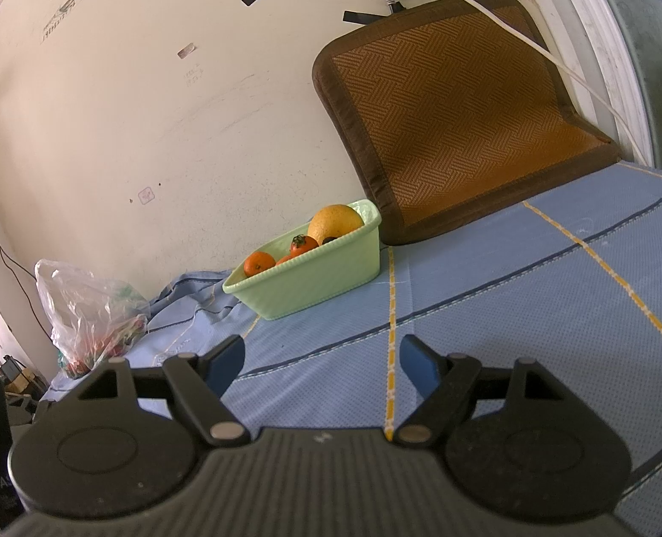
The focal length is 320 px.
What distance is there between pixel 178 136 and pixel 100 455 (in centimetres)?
50.9

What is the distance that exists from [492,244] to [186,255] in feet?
1.613

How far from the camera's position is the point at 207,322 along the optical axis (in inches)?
15.18

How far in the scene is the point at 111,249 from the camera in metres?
0.537

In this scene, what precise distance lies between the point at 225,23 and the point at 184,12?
86 millimetres

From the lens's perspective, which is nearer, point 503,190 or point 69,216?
point 503,190

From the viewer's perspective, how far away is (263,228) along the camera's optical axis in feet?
1.631

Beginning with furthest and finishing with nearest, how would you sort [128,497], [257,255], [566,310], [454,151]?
[454,151], [257,255], [566,310], [128,497]

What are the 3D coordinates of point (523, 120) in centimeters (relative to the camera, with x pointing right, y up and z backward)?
(28.4, 21.6, -36.4)

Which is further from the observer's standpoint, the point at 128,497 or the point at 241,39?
the point at 241,39

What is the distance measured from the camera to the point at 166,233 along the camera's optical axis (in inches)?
20.25

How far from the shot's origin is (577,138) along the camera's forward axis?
0.325 metres

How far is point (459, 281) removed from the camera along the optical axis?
224mm

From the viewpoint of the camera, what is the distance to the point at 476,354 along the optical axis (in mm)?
155

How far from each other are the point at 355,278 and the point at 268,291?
82 mm

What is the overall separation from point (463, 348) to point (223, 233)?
0.440m

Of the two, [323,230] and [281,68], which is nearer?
[323,230]

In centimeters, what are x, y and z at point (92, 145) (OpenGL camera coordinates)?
(-45.5, 23.5, -44.3)

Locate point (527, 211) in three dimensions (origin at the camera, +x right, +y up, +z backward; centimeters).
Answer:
(19.1, 5.5, -26.2)

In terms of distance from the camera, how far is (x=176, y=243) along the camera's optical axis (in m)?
0.521

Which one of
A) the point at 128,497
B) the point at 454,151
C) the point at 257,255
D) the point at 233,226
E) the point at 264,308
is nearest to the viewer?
the point at 128,497

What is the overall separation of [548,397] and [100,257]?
2.412ft

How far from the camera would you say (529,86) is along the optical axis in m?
0.341
